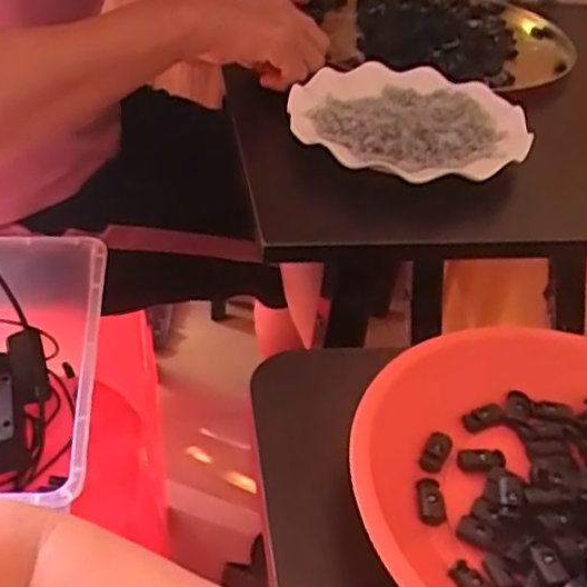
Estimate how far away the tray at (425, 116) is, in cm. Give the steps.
Edges: (289, 94), (530, 150)
True size ≈ 19.3 cm
Apparent size = √((530 − 289)² + (150 − 94)²) = 247 px
Focal length ≈ 740 px
Distance from the camera = focal length × true size ÷ apparent size = 740 × 19.3 ÷ 247 = 57.8 cm
